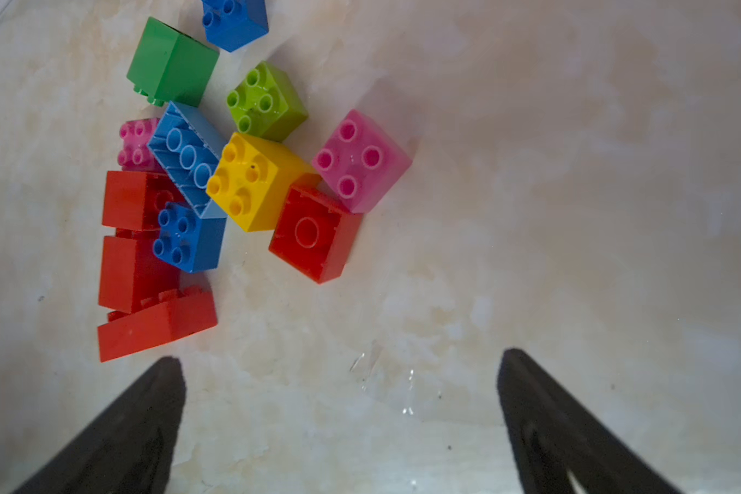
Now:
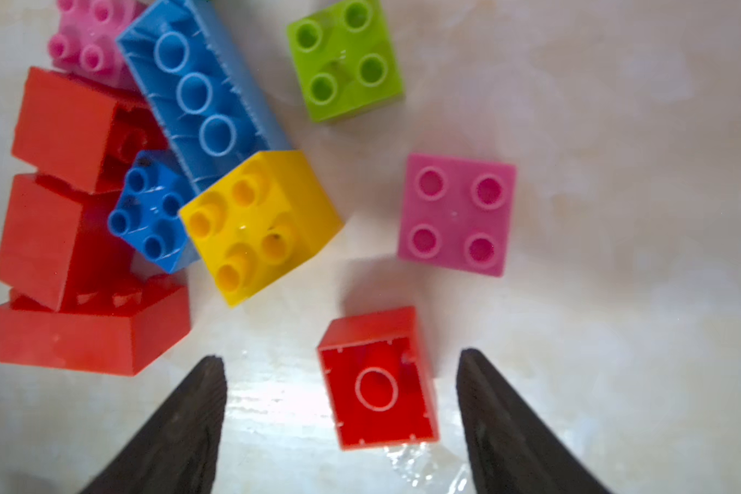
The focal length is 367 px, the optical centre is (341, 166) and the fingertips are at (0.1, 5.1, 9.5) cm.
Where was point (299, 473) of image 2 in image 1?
[300, 418]
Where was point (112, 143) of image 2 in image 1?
[148, 198]
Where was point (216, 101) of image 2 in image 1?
[200, 157]
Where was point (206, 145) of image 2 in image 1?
[195, 183]
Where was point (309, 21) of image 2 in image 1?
[233, 91]
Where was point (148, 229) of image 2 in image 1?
[174, 247]
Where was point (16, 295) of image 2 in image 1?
[111, 314]
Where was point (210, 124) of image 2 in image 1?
[198, 170]
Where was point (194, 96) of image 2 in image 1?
[188, 159]
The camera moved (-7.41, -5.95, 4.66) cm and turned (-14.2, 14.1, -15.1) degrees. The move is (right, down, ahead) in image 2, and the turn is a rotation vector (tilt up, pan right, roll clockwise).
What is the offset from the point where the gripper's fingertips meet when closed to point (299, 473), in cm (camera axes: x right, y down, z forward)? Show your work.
Match in image 1: (300, 418)
Lens distortion: small
With the camera's turn undone = (300, 418) rotated by (14.2, -14.1, 15.1) degrees = (164, 286)
Parallax in y = 286 - 473 = -187 px
Pixels from centre = 286 - 166 = 120 px
Depth = (focal length * move down - pixels from centre * move ahead) / parallax = (367 * (-5.95) - 120 * 4.66) / (-187) = (-2183.65 - 559.2) / (-187) = -2742.85 / (-187) = 14.7 cm
Right of the camera ≈ -1.7 cm
Down from the camera ≈ 11.5 cm
From the fingertips = (right, down, depth) - fingertips = (-1.7, 11.5, 14.7) - (0.1, 5.1, 9.5) = (-1.8, 6.4, 5.2) cm
Would closing now pinch that exact spot? no
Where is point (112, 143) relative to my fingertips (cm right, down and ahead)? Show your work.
Match in image 1: (148, 198)
Lens distortion: small
With the camera's turn undone = (148, 198) rotated by (14.2, -14.1, 15.1) degrees = (16, 27)
Parallax in y = 27 - 143 = -116 px
Pixels from centre = 27 - 166 = -139 px
Depth = (focal length * move down - pixels from centre * move ahead) / parallax = (367 * (-5.95) - (-139) * 4.66) / (-116) = (-2183.65 - (-647.74)) / (-116) = -1535.91 / (-116) = 13.2 cm
Right of the camera = (x - centre x) * depth / focal length = (112 - 341) * 13.2 / 367 = -8.2 cm
Down from the camera = (y - centre y) * depth / focal length = (143 - 166) * 13.2 / 367 = -0.8 cm
From the fingertips = (right, down, depth) - fingertips = (-8.2, -0.8, 13.2) - (0.1, 5.1, 9.5) = (-8.3, -5.9, 3.7) cm
Would closing now pinch that exact spot? no
